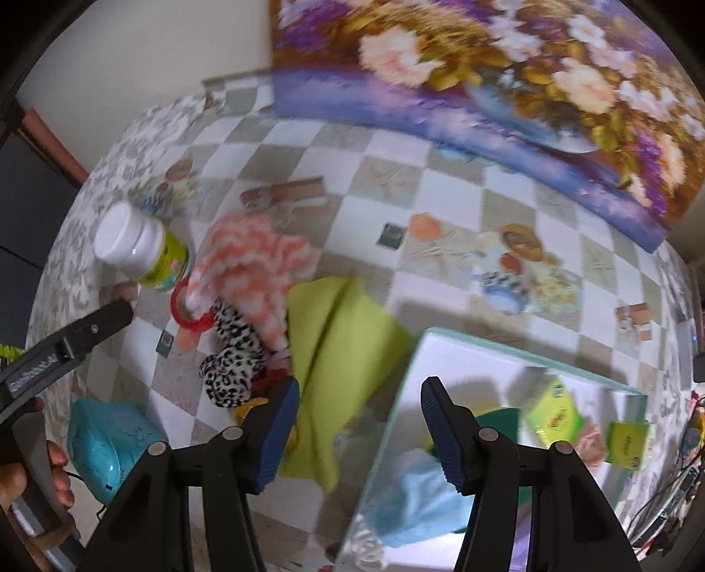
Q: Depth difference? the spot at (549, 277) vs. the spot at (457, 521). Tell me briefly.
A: Looks like 85 mm.
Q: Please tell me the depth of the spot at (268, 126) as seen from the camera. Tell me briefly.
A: Its depth is about 287 mm.
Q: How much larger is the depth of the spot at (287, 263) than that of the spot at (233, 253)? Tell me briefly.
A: 60 mm more distance.
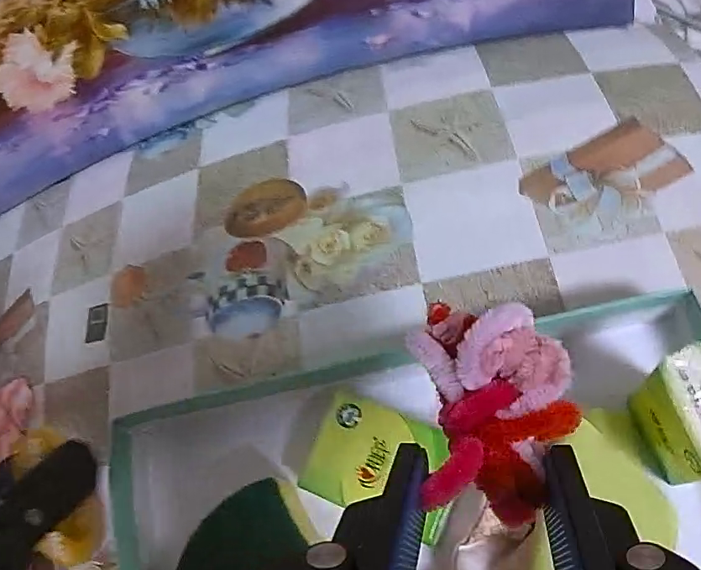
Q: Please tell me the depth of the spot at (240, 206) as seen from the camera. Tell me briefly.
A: Its depth is about 318 mm.
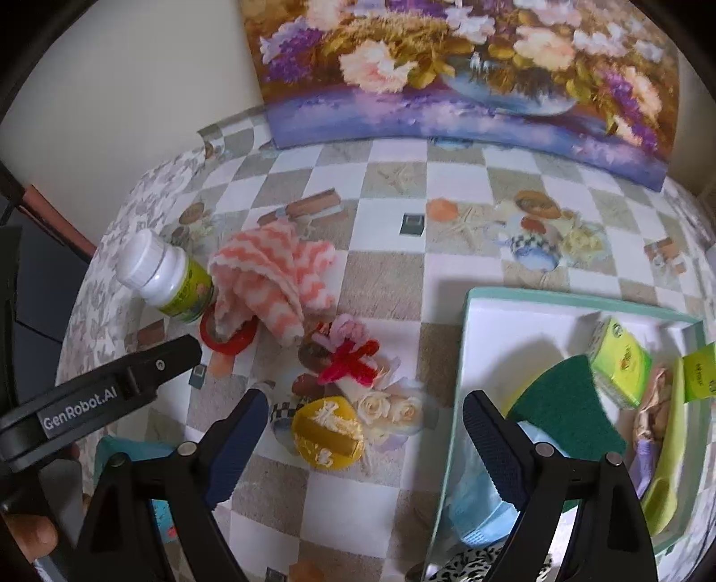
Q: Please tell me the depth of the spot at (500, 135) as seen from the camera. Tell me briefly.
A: Its depth is about 251 mm.
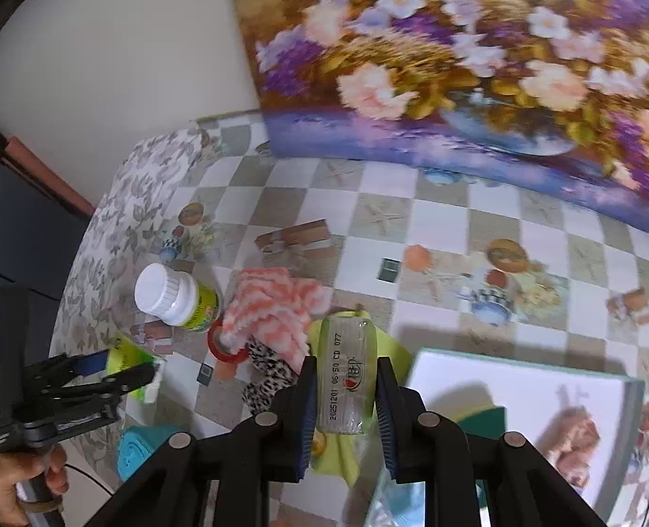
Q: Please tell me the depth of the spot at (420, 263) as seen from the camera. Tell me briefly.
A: Its depth is about 292 mm.
